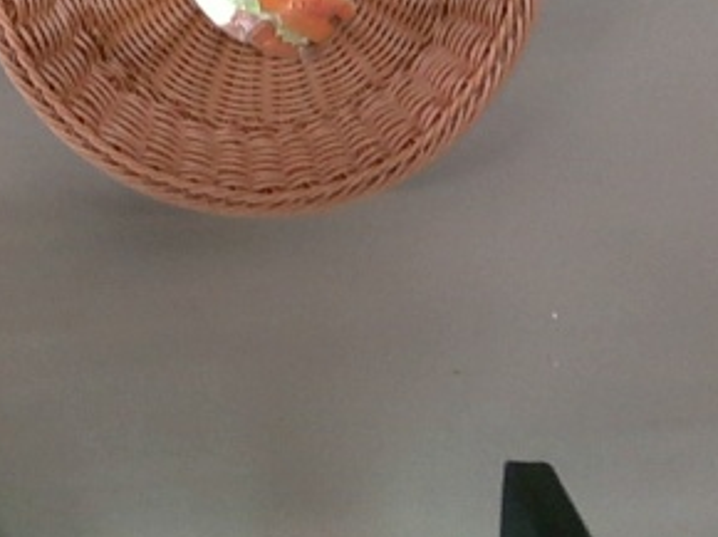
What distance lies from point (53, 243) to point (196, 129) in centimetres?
12.6

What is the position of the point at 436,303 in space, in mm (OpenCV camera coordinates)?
(49, 21, 619)

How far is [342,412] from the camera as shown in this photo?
651 mm

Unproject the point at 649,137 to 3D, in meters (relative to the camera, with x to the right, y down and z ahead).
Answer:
(0.172, -0.079, 0.577)

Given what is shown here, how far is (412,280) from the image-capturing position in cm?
61.1

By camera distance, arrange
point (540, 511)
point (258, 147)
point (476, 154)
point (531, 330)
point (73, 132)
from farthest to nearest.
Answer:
point (531, 330), point (476, 154), point (258, 147), point (73, 132), point (540, 511)

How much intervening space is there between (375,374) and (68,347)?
7.88 inches

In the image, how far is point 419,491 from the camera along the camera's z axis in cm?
68.2

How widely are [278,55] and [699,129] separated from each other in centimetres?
25.4

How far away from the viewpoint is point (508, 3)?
1.581 ft

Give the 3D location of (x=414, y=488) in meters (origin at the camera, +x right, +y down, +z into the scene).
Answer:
(0.037, 0.149, 0.681)

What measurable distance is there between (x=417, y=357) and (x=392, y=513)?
0.125 meters

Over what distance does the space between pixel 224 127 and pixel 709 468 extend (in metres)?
0.407

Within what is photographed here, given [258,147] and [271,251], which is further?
[271,251]

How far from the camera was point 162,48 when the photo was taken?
0.526 m

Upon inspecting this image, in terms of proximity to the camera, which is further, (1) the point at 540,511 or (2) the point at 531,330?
(2) the point at 531,330

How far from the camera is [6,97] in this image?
54.5 cm

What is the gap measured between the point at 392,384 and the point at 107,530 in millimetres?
229

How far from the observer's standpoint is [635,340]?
637 millimetres

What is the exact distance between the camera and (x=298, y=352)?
2.067 ft

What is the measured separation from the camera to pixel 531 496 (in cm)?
13.9

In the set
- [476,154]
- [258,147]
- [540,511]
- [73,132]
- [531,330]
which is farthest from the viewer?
[531,330]

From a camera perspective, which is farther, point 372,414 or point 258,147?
point 372,414
